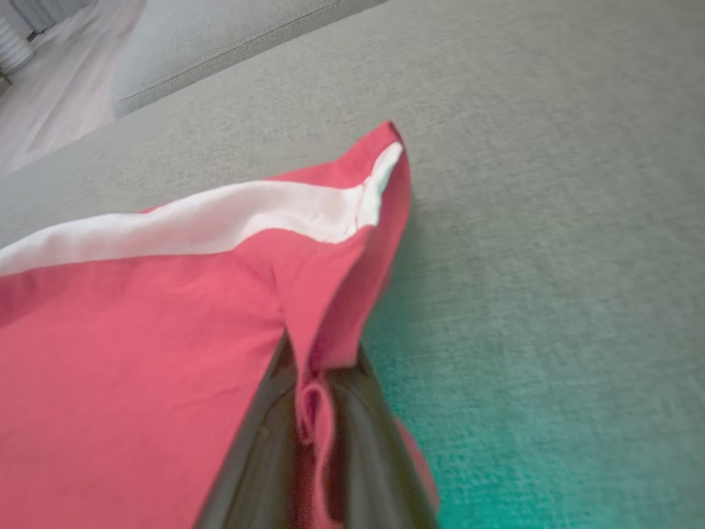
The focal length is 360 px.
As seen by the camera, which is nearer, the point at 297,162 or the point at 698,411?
the point at 698,411

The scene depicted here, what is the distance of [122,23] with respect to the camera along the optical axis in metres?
2.072

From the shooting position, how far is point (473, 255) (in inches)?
5.11

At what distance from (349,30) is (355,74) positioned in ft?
0.248

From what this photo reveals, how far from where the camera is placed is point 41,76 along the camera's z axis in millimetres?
2018

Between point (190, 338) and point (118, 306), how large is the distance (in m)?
0.041

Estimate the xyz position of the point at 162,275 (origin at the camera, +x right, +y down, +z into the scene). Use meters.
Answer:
(-0.077, 0.004, 0.139)

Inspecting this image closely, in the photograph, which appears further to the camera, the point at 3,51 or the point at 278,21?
the point at 3,51

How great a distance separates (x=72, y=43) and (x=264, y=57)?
289.9cm

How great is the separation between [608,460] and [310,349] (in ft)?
0.264

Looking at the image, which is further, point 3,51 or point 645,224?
point 3,51

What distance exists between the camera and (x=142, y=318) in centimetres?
13.1

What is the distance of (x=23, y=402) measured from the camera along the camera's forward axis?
0.395 feet

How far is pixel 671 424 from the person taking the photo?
93 mm

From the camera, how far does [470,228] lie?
13.6 centimetres

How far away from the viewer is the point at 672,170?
0.132 metres

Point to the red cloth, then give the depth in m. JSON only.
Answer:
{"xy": [66, 353], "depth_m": 0.130}

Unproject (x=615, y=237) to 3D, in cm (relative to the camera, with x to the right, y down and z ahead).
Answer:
(8.3, -0.8, 12.3)
